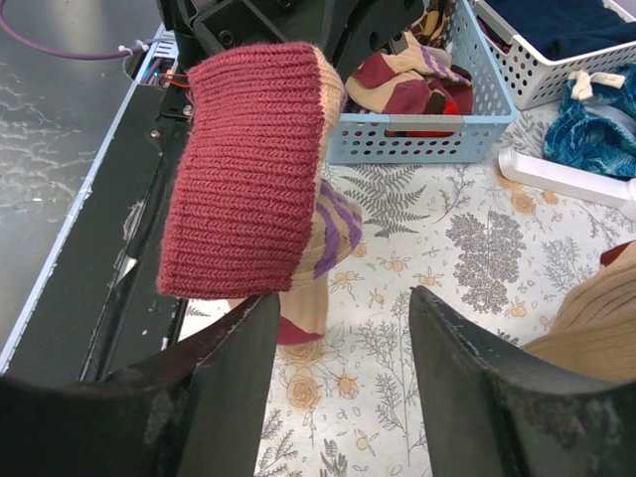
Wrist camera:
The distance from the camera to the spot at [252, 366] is eleven centimetres.
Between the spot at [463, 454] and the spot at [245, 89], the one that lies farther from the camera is the spot at [245, 89].
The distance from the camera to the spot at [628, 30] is fifty-eight centimetres.
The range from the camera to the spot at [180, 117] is fifty-two centimetres.
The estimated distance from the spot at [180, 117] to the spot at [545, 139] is forty-five centimetres.
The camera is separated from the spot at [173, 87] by fifty-four centimetres.
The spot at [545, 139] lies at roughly fifty-three centimetres from the camera.
